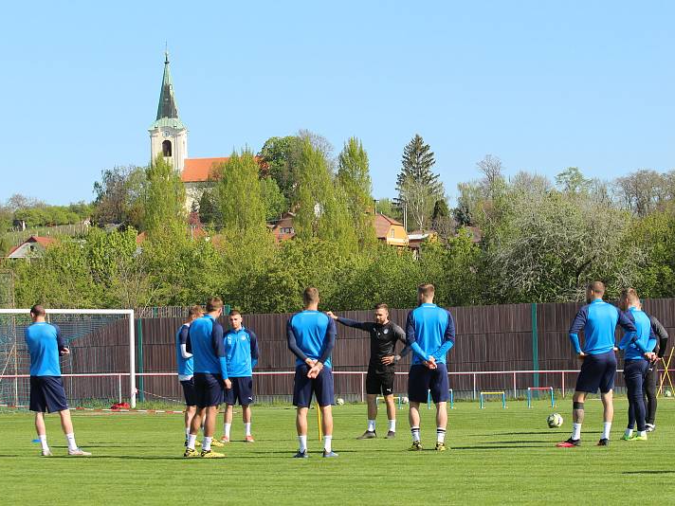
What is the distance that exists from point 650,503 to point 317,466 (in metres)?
4.31

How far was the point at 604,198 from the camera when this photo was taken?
2608 inches

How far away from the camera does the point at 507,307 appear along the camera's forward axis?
37106 mm

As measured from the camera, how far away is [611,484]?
10.2m

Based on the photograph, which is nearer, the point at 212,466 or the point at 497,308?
the point at 212,466

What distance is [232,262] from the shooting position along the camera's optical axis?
7413 centimetres

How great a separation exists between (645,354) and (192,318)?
6.16 meters

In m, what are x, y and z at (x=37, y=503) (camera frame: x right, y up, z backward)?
(-2.49, -2.08, -9.81)

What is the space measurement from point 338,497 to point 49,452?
6.56 m

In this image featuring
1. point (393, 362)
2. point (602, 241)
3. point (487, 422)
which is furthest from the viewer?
point (602, 241)

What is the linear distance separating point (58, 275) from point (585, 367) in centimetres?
6053

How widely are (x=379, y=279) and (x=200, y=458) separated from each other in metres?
42.2

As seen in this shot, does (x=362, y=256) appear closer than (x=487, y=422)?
No

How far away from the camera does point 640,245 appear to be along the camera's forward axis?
53151mm

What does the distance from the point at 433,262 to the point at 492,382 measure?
2016 centimetres

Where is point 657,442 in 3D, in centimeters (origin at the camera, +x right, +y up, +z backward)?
(407, -241, -1495)

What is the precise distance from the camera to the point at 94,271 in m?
74.0

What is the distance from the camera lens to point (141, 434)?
20.5 metres

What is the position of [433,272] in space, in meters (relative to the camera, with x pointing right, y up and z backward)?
(4.50, -0.91, -55.02)

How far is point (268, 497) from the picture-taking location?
9.85m

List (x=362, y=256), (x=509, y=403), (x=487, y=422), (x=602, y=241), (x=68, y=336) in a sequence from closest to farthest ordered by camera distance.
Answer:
(x=487, y=422)
(x=509, y=403)
(x=68, y=336)
(x=602, y=241)
(x=362, y=256)

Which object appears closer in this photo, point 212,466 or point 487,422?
point 212,466

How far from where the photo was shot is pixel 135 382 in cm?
3653
